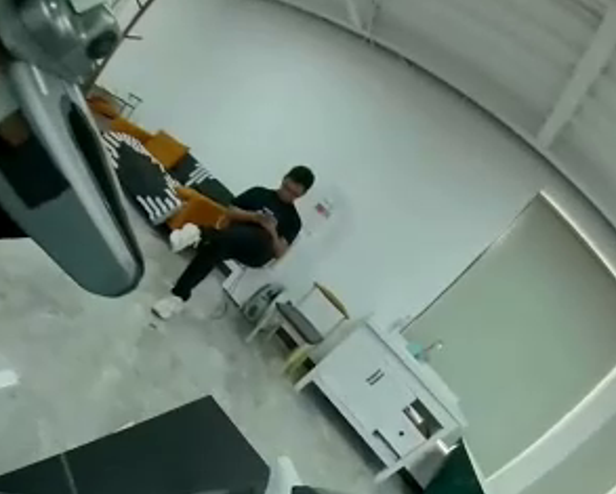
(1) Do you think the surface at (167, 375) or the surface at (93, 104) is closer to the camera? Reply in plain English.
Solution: That's the surface at (167, 375).
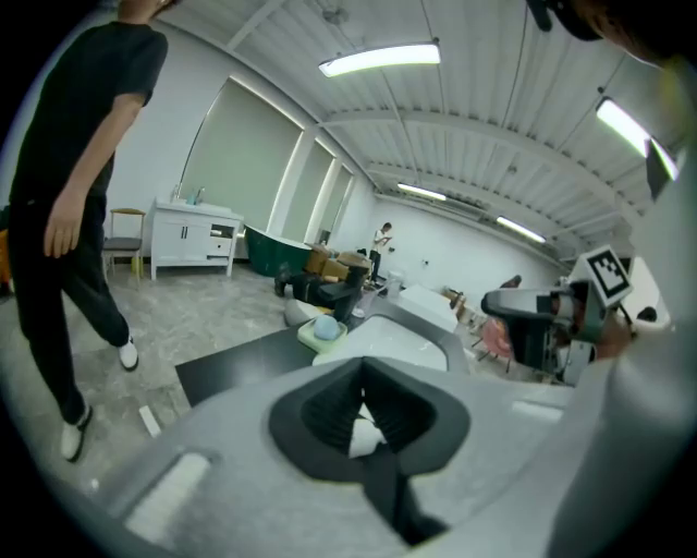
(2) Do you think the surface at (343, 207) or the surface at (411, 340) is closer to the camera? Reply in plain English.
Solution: That's the surface at (411, 340).
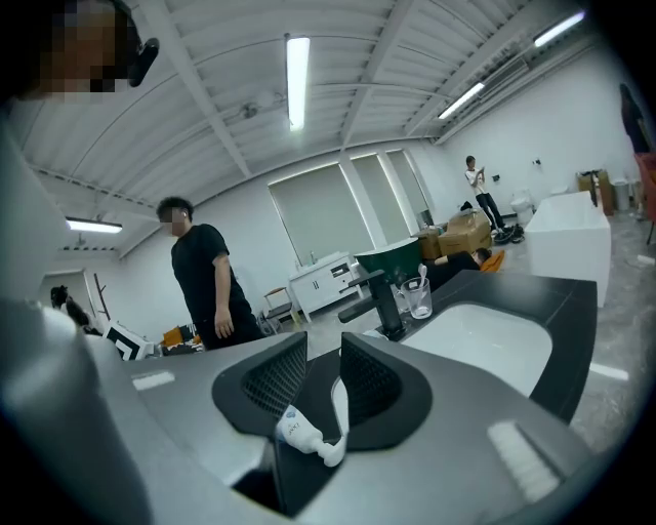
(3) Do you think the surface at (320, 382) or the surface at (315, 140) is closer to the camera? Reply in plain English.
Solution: That's the surface at (320, 382).
